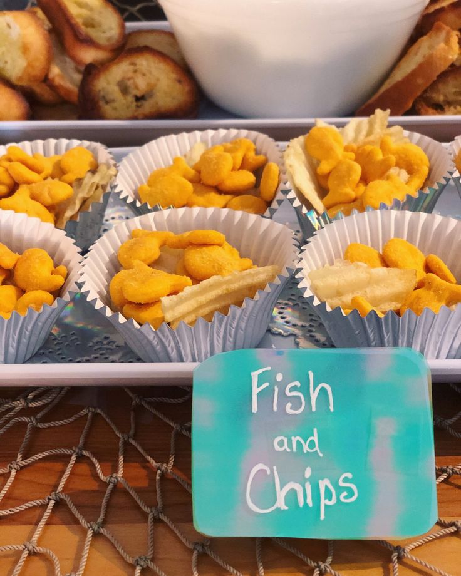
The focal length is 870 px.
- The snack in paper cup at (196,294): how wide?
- 6.6 centimetres
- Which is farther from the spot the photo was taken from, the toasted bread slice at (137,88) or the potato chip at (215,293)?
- The toasted bread slice
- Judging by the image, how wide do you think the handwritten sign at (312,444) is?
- 6.3 centimetres
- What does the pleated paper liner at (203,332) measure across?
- 6.6 centimetres
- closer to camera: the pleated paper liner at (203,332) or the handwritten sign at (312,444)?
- The handwritten sign
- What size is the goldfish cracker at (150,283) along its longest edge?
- 2.1 centimetres
